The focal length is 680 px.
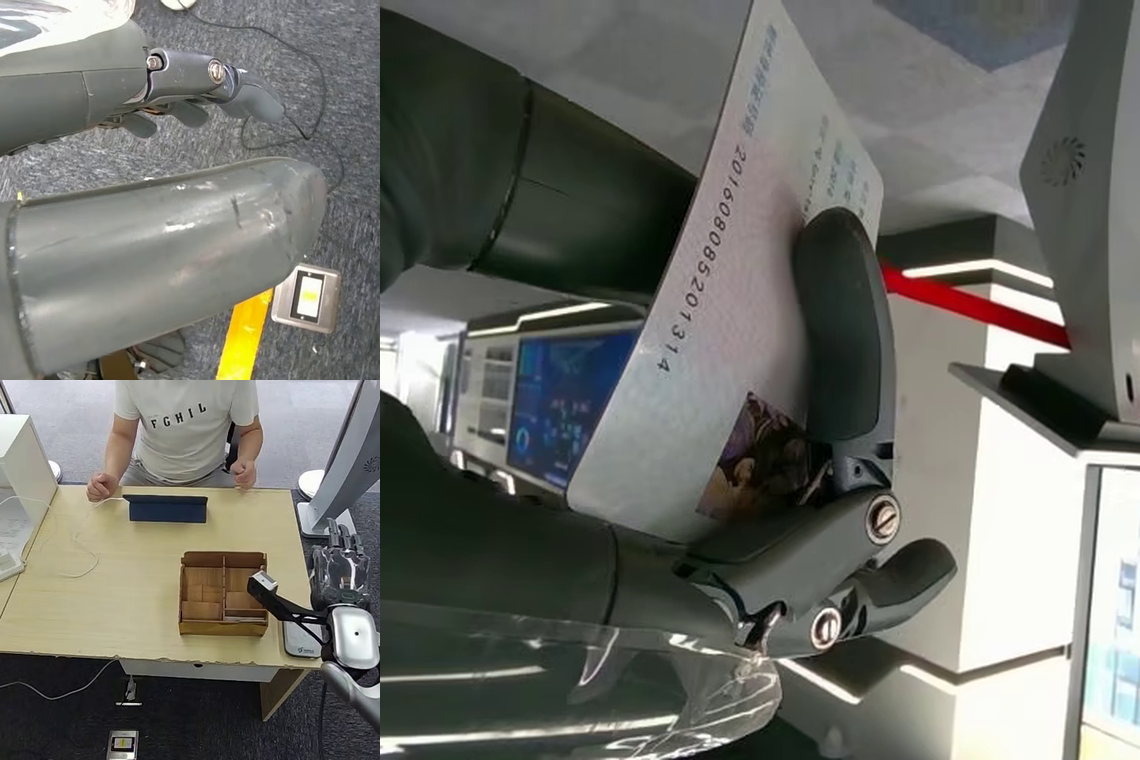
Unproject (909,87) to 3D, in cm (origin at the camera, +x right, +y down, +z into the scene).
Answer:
(46.5, -90.3, 207.2)

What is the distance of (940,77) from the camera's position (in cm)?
197.6

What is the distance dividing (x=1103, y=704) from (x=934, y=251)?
2.74 m

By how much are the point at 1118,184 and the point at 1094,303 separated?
0.707 ft

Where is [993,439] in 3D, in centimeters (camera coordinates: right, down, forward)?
(116.0, 29.4, 327.3)

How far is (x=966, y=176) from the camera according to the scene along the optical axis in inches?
108.47

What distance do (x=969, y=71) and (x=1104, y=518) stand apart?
2.89m

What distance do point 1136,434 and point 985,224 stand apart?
2.38 meters

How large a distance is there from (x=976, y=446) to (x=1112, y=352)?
2.17 m

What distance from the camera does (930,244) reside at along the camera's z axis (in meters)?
3.50

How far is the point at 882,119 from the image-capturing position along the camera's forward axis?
231.3 centimetres

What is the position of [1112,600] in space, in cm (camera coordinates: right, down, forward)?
(202.6, 127.2, 369.5)

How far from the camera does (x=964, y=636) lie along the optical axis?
310.5 centimetres

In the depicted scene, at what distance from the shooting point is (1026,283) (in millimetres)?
3336

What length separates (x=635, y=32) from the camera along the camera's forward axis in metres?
1.96

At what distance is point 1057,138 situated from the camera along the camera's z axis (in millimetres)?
1222

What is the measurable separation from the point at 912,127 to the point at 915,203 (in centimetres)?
85.2

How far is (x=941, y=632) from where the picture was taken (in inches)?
124.94
